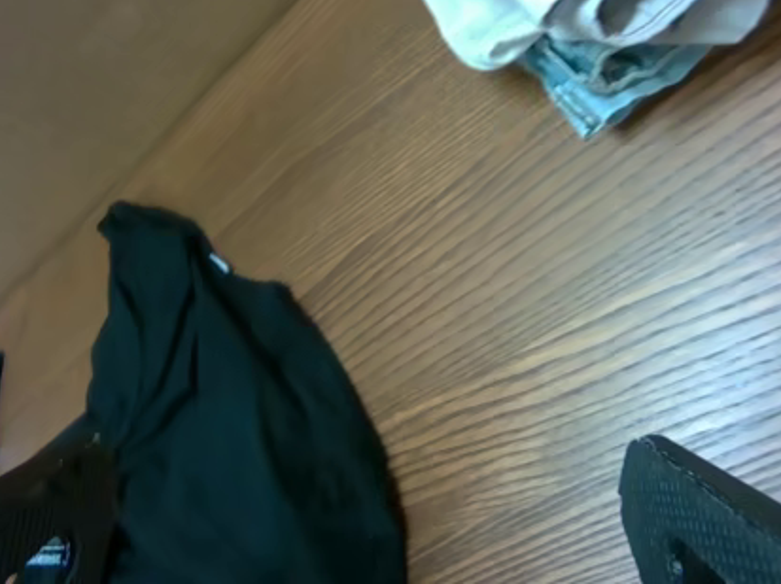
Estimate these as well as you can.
The black garment seen at (224, 403) has a depth from the camera of 470 mm.
Laterally, the black garment seen at (224, 403) lies away from the gripper tips by 112 mm to the left.
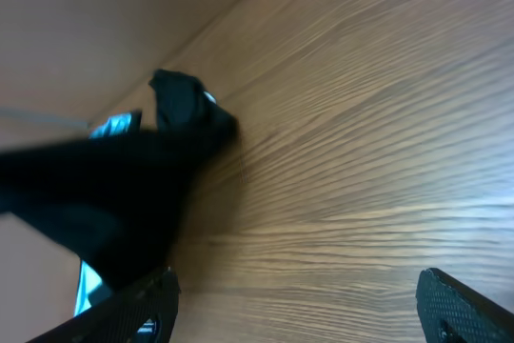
The black garment seen at (112, 168) has a depth from the camera of 361 mm.
Laterally, the black garment seen at (112, 168) lies away from the gripper tips by 219 mm to the left.
